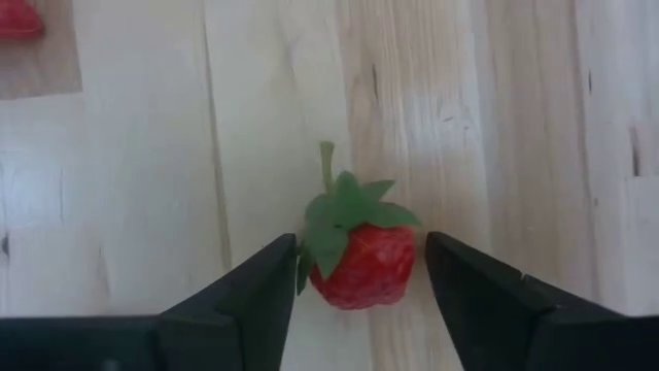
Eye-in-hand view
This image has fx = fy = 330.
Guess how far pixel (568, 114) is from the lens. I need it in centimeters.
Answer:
11.1 cm
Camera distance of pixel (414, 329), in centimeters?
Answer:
11.3 cm
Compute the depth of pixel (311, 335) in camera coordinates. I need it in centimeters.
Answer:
11.4 cm
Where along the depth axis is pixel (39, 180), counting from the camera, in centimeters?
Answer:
11.3 cm
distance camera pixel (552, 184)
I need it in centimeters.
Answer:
11.1 cm
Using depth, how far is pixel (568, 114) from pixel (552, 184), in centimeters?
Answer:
2.4 cm
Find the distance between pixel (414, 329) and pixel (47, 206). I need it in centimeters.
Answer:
13.2 cm
